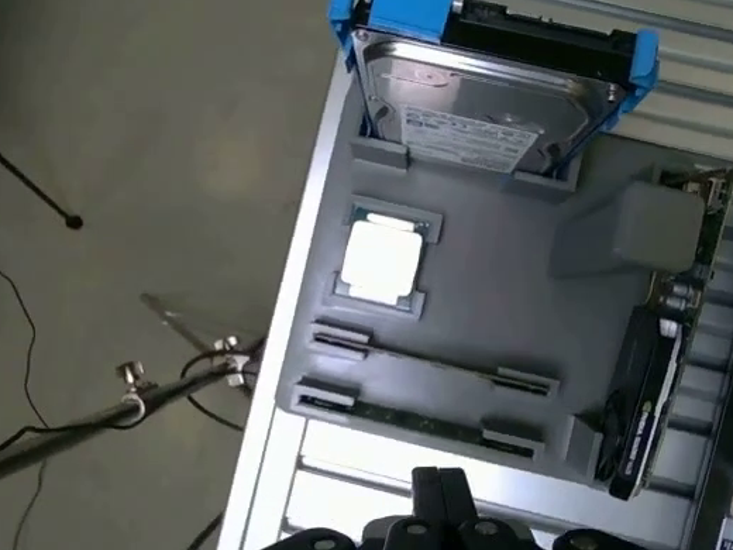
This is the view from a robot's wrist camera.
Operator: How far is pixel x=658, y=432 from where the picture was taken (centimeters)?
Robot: around 25.0 centimeters
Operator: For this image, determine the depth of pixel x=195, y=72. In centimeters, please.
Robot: around 126.7 centimeters
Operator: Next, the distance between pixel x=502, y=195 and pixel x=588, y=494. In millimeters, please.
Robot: around 188 millimeters
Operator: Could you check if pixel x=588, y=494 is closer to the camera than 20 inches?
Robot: yes
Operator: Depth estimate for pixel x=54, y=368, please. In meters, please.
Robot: around 1.259 meters
